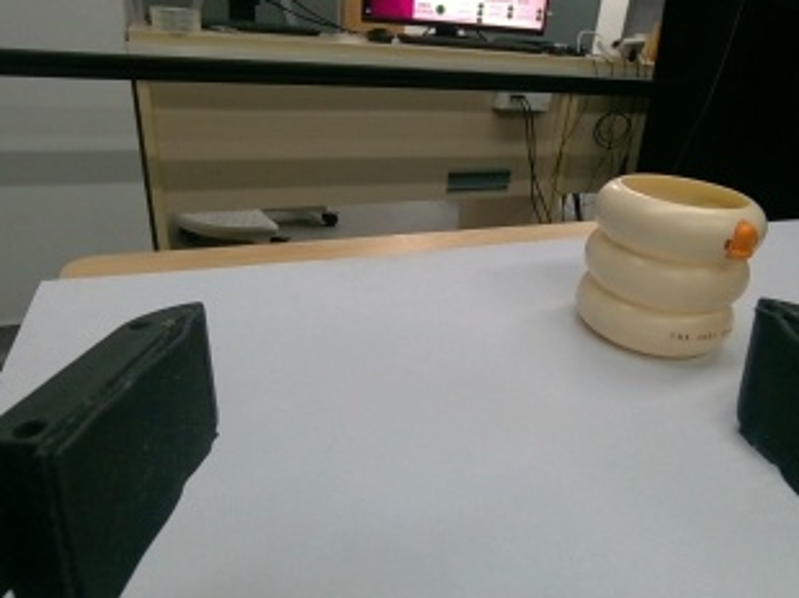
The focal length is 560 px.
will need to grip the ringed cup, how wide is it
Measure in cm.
About 9.9 centimeters
